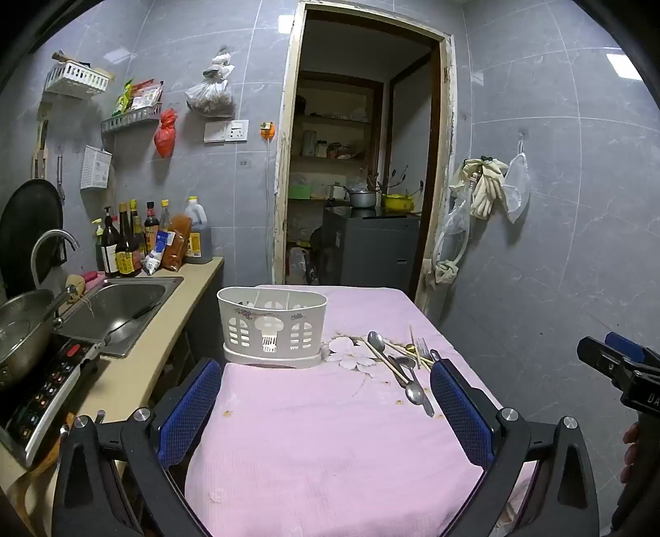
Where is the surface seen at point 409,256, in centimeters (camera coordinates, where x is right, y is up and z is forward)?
(53.1, 19.6, 154.8)

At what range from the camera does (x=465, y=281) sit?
104.7 cm

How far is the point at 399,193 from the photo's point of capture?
1.75m

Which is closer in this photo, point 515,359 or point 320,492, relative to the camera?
point 320,492

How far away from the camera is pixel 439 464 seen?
0.846 feet

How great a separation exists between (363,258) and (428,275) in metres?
0.47

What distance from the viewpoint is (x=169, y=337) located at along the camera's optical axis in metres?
0.46

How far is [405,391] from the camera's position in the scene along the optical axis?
1.298ft

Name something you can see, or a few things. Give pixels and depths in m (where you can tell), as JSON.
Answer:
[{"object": "doorway", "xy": [359, 165], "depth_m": 2.138}, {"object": "pink cloth-covered table", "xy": [330, 434], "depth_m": 0.315}, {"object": "white perforated utensil holder", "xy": [272, 329], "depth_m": 0.404}, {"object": "induction cooker", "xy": [45, 397]}, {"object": "metal pan", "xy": [21, 331]}, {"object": "steel sink", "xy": [120, 310], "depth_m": 0.672}]

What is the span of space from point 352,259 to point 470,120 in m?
1.00

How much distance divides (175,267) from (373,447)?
0.82 meters

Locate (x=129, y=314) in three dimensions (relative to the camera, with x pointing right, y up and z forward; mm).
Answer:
(-688, -95, 692)

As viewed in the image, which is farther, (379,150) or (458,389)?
(379,150)

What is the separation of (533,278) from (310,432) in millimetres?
849

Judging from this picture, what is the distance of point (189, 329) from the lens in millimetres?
1056

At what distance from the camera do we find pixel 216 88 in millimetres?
625

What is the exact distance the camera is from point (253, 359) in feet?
1.40
